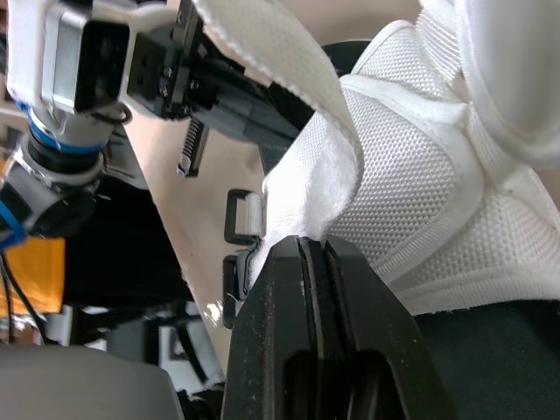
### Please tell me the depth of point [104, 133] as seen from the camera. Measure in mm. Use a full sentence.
The camera's distance to point [104, 133] comes out to 276 millimeters.

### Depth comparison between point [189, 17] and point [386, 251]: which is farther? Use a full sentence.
Ranking point [189, 17] and point [386, 251] by depth, the farther comes out as point [189, 17].

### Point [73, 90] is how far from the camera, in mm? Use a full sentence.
The distance between the lens and point [73, 90] is 152 millimeters.

